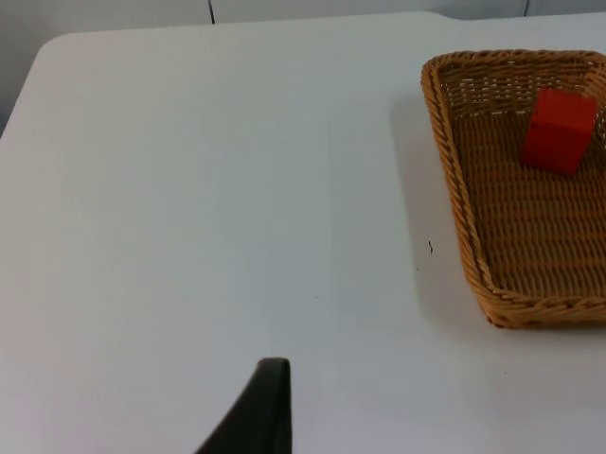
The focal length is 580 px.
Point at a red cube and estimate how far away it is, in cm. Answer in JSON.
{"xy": [561, 130], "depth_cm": 49.8}
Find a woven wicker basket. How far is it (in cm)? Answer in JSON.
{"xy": [531, 224], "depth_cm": 50.1}
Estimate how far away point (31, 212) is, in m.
0.561
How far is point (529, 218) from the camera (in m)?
0.506
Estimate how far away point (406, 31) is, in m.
0.727
